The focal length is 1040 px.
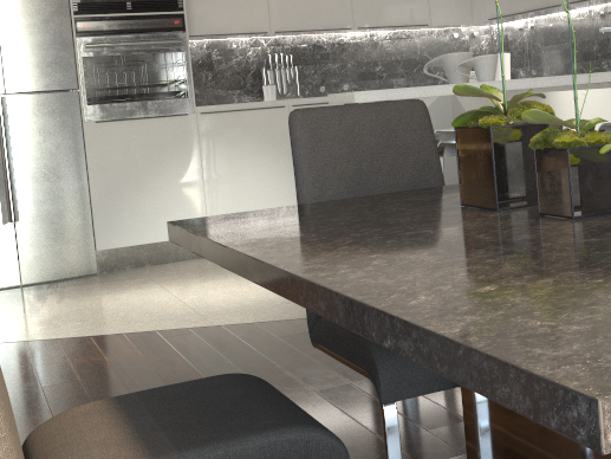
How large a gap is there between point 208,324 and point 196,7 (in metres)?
2.99

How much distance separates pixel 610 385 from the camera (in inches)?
28.9

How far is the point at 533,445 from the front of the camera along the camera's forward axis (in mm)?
1800

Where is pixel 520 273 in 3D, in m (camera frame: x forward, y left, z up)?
(1.20, -0.25, -0.05)

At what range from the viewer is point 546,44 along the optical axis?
24.4 feet

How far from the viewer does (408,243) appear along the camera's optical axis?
155cm

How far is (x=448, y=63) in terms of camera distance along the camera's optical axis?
4315 mm

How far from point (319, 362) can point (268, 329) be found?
0.73m

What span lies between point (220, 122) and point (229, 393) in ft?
17.5

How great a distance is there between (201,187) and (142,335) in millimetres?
2292

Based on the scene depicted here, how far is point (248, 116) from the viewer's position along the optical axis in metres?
7.15

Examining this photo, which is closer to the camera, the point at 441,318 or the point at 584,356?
the point at 584,356

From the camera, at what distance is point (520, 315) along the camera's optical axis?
99cm

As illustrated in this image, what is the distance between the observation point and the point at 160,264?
711 centimetres

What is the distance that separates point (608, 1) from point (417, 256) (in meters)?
5.55

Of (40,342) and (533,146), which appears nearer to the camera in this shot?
(533,146)

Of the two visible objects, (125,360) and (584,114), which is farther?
(584,114)

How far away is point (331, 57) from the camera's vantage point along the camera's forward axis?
25.9 feet

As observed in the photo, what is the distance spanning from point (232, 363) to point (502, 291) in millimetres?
3152

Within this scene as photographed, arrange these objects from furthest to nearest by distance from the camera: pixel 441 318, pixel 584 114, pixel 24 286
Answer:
pixel 24 286 > pixel 584 114 > pixel 441 318

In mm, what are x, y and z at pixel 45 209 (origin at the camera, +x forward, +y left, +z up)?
(6841, 1551, 134)

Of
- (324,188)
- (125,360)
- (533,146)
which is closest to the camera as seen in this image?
(533,146)

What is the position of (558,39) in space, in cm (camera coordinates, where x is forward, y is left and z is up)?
(729, -180, 137)
